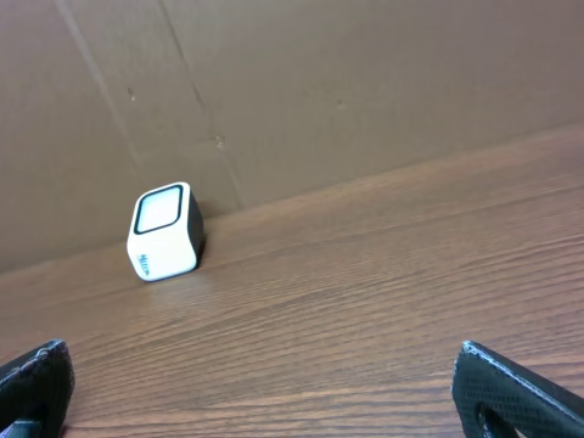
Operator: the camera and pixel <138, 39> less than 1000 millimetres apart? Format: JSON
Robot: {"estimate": true}
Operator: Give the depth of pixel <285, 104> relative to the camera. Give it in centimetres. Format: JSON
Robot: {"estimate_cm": 57.7}
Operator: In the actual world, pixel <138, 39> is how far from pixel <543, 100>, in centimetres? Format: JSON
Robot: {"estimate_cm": 56.5}
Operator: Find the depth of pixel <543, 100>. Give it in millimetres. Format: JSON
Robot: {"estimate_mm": 554}
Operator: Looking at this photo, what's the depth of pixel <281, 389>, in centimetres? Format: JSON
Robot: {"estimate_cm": 31.4}
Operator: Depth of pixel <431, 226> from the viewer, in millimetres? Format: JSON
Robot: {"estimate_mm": 450}
